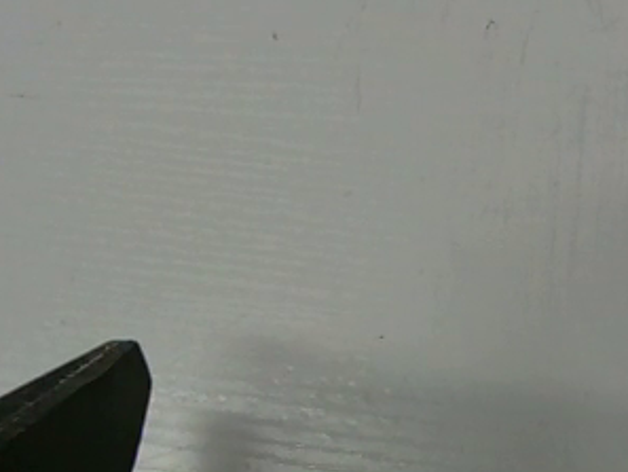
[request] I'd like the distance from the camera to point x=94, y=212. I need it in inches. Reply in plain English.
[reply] The distance between the camera and point x=94, y=212 comes out to 8.1 inches.
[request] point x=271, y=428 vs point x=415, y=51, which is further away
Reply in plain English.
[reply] Between point x=271, y=428 and point x=415, y=51, the object deeper in the scene is point x=415, y=51.
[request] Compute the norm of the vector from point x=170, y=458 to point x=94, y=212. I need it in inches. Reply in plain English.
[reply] The segment joining point x=170, y=458 and point x=94, y=212 has a length of 2.5 inches.
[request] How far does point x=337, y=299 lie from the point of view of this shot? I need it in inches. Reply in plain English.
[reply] Measured from the camera, point x=337, y=299 is 7.5 inches away.
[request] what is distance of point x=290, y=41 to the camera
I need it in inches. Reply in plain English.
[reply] Point x=290, y=41 lies at roughly 8.7 inches from the camera.
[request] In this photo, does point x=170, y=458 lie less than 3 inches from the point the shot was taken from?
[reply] No
